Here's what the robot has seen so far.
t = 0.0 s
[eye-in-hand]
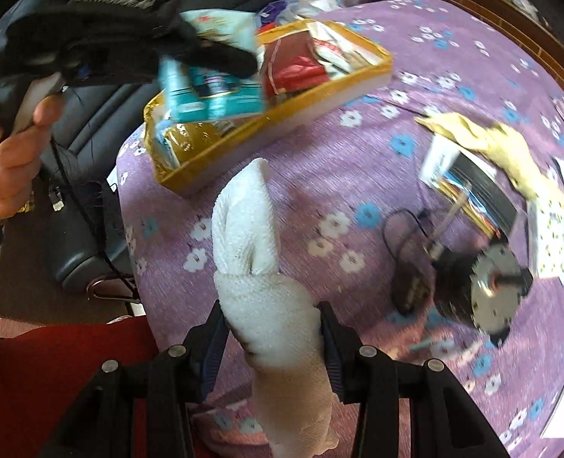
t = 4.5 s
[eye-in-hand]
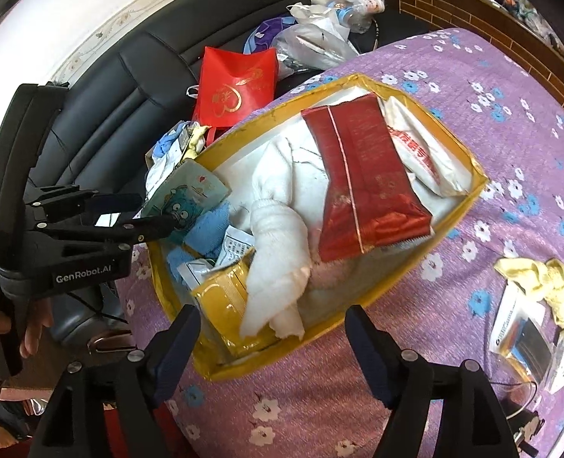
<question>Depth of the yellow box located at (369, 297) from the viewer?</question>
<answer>The camera is separated from the yellow box located at (369, 297) by 0.145 m.</answer>
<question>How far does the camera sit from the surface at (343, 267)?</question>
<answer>The distance from the camera to the surface at (343, 267) is 0.173 m.</answer>
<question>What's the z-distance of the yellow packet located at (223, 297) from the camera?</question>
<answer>Looking through the camera, the yellow packet located at (223, 297) is about 0.169 m away.</answer>
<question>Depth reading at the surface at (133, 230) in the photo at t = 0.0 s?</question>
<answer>The surface at (133, 230) in the photo at t = 0.0 s appears at a camera distance of 0.252 m.</answer>
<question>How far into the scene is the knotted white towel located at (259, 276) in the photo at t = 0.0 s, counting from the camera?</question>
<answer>The z-distance from the camera to the knotted white towel located at (259, 276) in the photo at t = 0.0 s is 0.102 m.</answer>
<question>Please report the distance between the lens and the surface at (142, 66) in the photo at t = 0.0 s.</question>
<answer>The surface at (142, 66) in the photo at t = 0.0 s sits 0.109 m from the camera.</answer>
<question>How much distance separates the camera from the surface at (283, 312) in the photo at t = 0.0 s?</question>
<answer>The surface at (283, 312) in the photo at t = 0.0 s sits 0.097 m from the camera.</answer>
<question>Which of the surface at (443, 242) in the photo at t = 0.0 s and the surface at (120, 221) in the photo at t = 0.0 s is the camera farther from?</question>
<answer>Between the surface at (443, 242) in the photo at t = 0.0 s and the surface at (120, 221) in the photo at t = 0.0 s, the one lying at greater depth is the surface at (120, 221) in the photo at t = 0.0 s.</answer>
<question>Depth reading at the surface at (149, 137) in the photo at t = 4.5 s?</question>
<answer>From the lens, the surface at (149, 137) in the photo at t = 4.5 s is about 0.797 m away.</answer>
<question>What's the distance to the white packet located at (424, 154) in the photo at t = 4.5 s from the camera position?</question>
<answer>The scene depth at the white packet located at (424, 154) in the photo at t = 4.5 s is 0.176 m.</answer>
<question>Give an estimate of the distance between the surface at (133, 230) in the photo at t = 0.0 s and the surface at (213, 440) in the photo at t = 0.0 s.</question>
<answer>The actual distance between the surface at (133, 230) in the photo at t = 0.0 s and the surface at (213, 440) in the photo at t = 0.0 s is close to 0.254 m.</answer>
